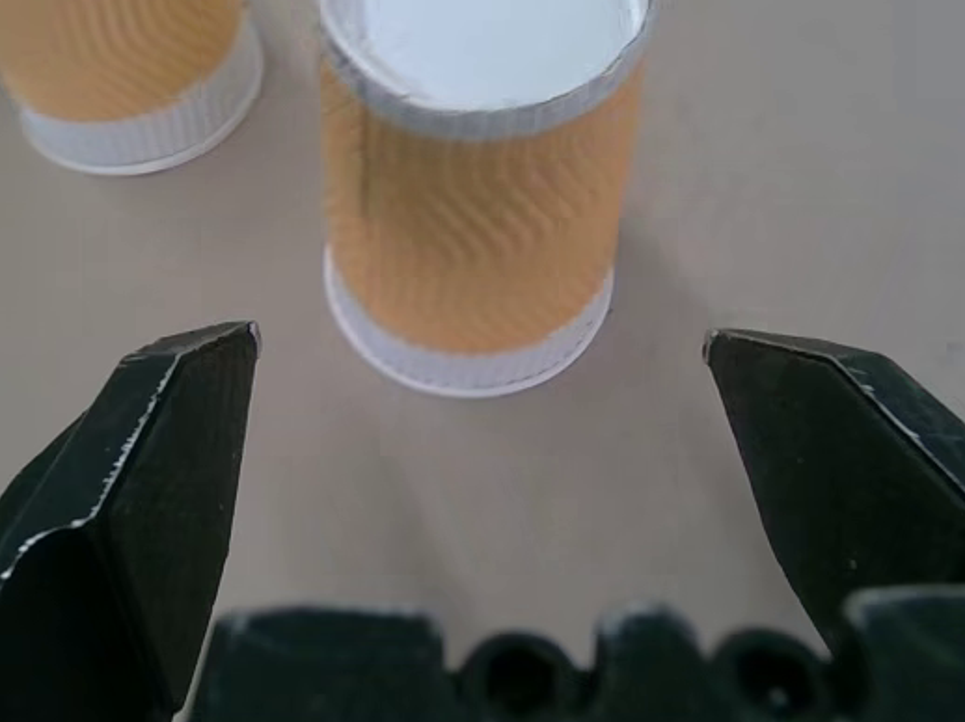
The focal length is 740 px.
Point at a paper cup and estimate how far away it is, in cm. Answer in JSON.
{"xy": [487, 0], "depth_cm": 11.8}
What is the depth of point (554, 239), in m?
0.138
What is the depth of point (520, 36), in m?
0.115
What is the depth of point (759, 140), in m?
0.205
